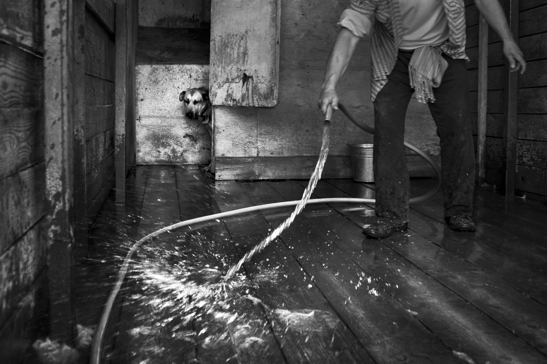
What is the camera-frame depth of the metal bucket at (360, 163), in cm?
426.6
